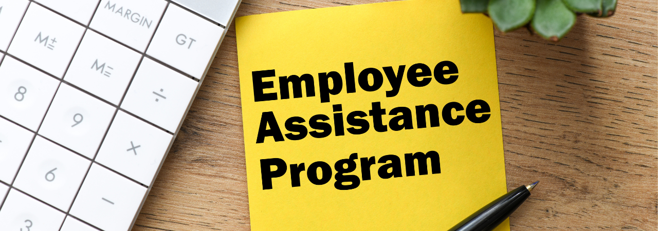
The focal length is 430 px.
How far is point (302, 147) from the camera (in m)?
0.14
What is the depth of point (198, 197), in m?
0.14
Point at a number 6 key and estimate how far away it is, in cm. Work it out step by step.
Position in the image: (52, 173)
Endpoints: (23, 162), (79, 186)
Apparent span = sqrt((79 - 23)^2 + (186 - 162)^2) = 61 px
Physical span ≈ 1.8 cm
Depth = focal length * physical span / apparent span = 430 * 1.8 / 61 = 12.7 cm
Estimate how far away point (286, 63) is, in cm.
13.7
